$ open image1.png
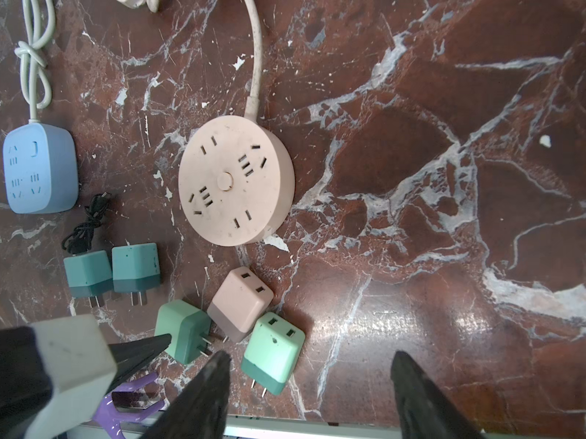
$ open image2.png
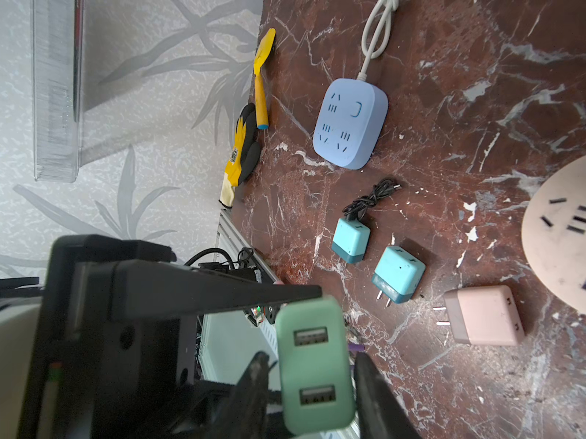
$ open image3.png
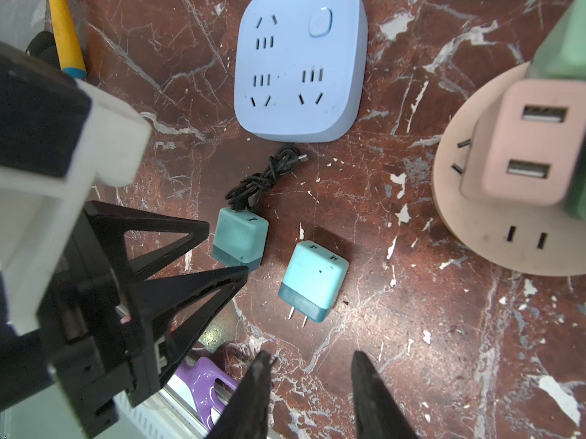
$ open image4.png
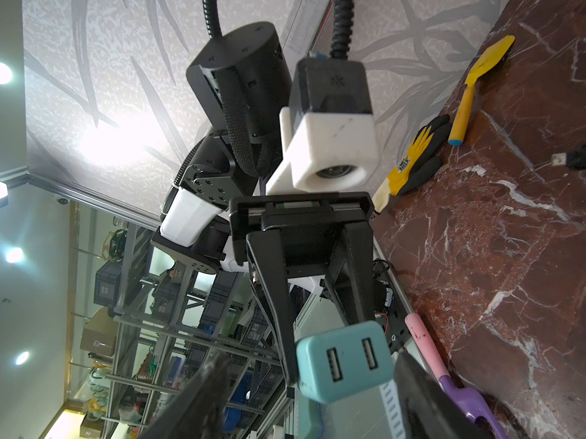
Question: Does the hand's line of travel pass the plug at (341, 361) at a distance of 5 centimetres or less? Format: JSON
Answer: {"answer": true}

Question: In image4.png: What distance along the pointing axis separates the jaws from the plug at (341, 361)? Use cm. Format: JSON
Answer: {"answer_cm": 1.0}

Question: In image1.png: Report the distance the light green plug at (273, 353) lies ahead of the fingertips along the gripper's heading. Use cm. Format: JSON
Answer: {"answer_cm": 7.2}

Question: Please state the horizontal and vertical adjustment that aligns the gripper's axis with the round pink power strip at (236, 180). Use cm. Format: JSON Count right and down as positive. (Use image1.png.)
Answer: {"right_cm": -5.6, "down_cm": -2.5}

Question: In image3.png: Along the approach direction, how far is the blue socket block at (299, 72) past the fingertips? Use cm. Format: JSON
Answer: {"answer_cm": 13.7}

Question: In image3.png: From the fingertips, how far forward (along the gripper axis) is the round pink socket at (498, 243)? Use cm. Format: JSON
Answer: {"answer_cm": 4.9}

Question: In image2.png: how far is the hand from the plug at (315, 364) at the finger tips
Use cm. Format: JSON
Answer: {"answer_cm": 0.9}

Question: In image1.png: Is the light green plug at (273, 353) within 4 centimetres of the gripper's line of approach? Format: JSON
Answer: {"answer": false}

